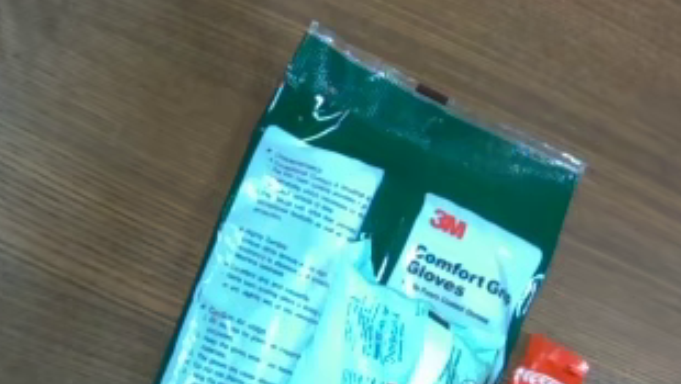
(1) For this image, is the camera closer to pixel column 581, row 139 or not, when compared with pixel column 370, row 330? Write 1 for yes and 0 for no.
Solution: 0
(2) Which has the larger depth value, pixel column 475, row 7 or pixel column 310, row 347?
Solution: pixel column 475, row 7
(3) I'd like to know which is nearer the camera: pixel column 29, row 194 or pixel column 589, row 115.
Solution: pixel column 29, row 194
